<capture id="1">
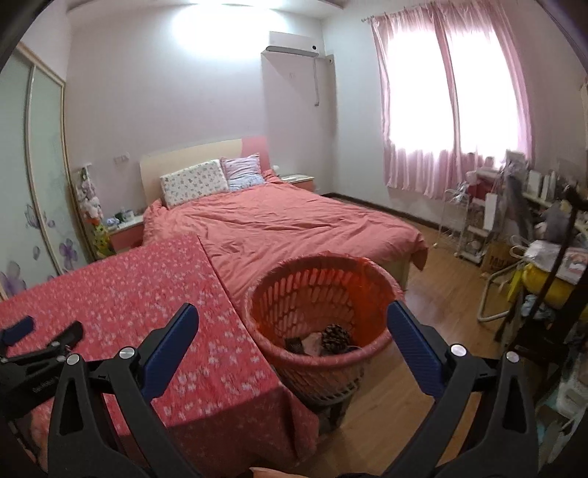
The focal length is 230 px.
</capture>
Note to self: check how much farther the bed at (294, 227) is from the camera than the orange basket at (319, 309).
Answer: The extra depth of the bed at (294, 227) over the orange basket at (319, 309) is 0.758 meters.
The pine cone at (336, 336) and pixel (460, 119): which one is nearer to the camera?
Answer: The pine cone at (336, 336) and pixel (460, 119) differ in depth, and the closer of them is the pine cone at (336, 336).
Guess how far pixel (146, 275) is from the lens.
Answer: From the viewpoint of this photo, pixel (146, 275) is 0.426 meters away.
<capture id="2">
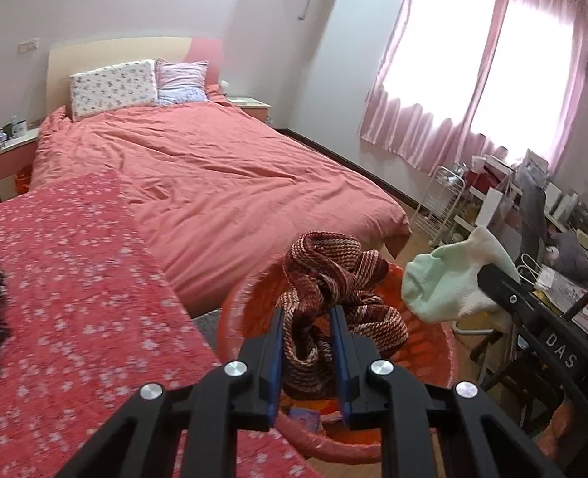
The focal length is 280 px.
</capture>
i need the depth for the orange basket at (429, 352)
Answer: The depth of the orange basket at (429, 352) is 0.310 meters.
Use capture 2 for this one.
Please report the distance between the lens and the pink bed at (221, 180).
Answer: From where the picture was taken, the pink bed at (221, 180) is about 0.981 meters away.
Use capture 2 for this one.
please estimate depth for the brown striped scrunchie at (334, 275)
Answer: Looking through the camera, the brown striped scrunchie at (334, 275) is about 0.128 meters away.
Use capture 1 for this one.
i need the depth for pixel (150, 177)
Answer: From where the picture was taken, pixel (150, 177) is about 1.882 meters away.
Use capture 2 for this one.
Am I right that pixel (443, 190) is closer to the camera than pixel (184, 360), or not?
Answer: No
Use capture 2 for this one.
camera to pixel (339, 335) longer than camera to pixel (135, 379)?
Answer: No
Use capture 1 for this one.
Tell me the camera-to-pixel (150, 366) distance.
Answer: The estimated depth of pixel (150, 366) from the camera is 0.058 meters.
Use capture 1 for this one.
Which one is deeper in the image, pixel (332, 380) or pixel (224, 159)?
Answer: Of pixel (224, 159) and pixel (332, 380), the more remote from the camera is pixel (224, 159).
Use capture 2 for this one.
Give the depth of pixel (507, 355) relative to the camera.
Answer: Seen from the camera, pixel (507, 355) lies at a depth of 0.715 meters.
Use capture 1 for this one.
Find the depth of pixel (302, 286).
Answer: The z-distance from the camera to pixel (302, 286) is 0.486 meters.
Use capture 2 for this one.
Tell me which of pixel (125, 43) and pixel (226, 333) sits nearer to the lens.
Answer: From the camera's viewpoint, the closer of pixel (125, 43) and pixel (226, 333) is pixel (226, 333).
